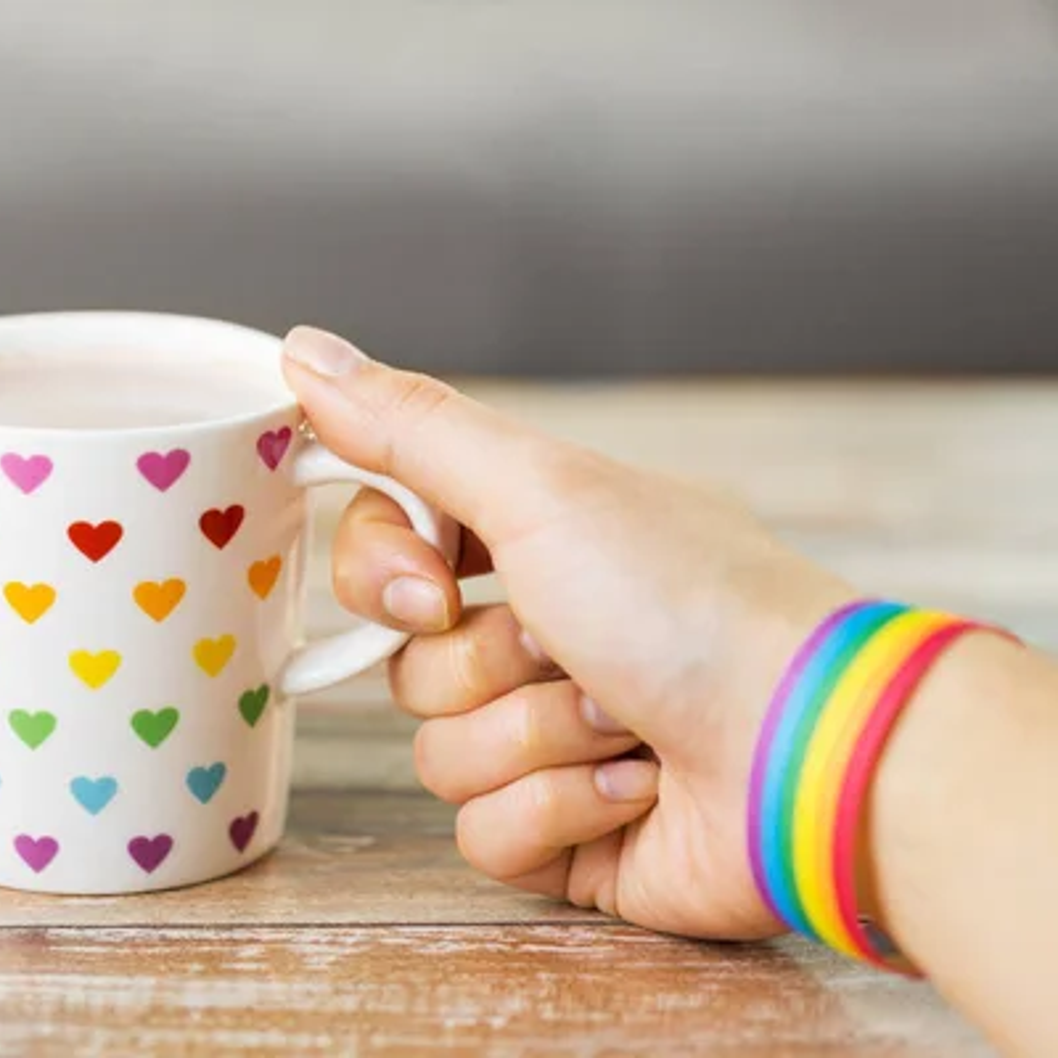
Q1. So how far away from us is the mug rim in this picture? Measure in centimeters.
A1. 72.8 cm from the camera.

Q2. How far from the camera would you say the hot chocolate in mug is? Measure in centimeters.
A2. It's 65.5 cm away.

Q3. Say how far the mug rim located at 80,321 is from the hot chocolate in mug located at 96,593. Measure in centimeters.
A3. They're about 9.3 cm apart.

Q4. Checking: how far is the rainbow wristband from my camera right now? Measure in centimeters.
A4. 59.9 cm or so.

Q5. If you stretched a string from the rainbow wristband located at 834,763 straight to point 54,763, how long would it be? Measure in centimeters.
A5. That's roughly 15.8 cm.

